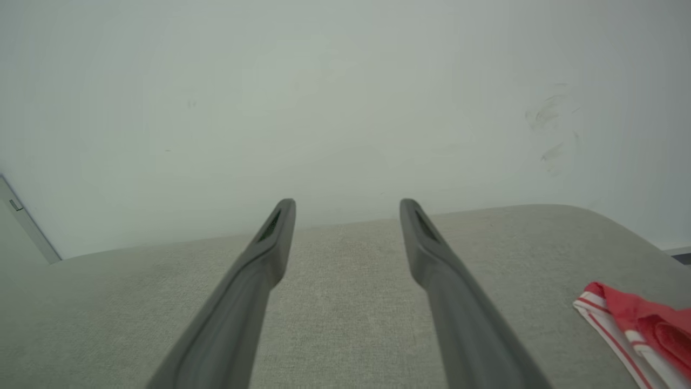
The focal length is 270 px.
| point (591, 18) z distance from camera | 45.9 cm |
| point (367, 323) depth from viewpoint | 26.4 cm |
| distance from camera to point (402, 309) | 27.2 cm |
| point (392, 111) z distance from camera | 55.3 cm |
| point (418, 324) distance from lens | 25.3 cm |
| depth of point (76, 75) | 56.9 cm |
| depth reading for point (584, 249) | 31.5 cm |
